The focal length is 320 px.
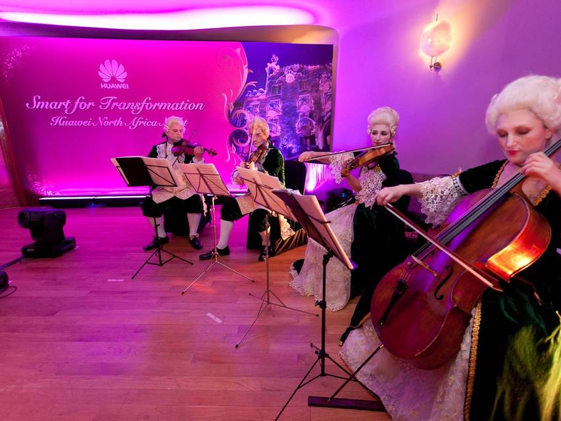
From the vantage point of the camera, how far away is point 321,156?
8.91ft

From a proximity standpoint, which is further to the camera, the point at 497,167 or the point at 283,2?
the point at 283,2

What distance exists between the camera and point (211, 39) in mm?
5988

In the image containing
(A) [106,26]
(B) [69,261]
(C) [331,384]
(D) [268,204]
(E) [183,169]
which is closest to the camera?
(C) [331,384]

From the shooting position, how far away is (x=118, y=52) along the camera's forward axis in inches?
229

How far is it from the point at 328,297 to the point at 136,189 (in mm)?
5035

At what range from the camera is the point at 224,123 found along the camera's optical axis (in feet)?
20.3

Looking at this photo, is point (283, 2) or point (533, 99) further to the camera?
point (283, 2)

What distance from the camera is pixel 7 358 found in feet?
7.09

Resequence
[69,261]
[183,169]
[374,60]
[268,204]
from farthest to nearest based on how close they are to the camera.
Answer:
[374,60]
[69,261]
[183,169]
[268,204]

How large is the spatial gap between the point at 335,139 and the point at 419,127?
1.87 metres

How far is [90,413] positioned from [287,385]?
1.06 metres

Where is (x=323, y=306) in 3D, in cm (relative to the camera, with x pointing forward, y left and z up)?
(168, -24, -52)

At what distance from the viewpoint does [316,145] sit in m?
6.06

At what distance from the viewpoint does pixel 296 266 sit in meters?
3.25

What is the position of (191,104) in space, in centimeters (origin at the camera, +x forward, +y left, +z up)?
(609, 167, 200)

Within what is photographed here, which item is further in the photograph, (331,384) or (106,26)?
(106,26)

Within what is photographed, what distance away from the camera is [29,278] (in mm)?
3286

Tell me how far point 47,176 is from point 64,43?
2.40 m

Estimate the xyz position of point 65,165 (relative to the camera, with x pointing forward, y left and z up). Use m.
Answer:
(6.16, 4.04, 0.85)

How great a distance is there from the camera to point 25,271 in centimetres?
345

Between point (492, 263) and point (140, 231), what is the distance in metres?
4.54

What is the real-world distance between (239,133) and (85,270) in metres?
3.71
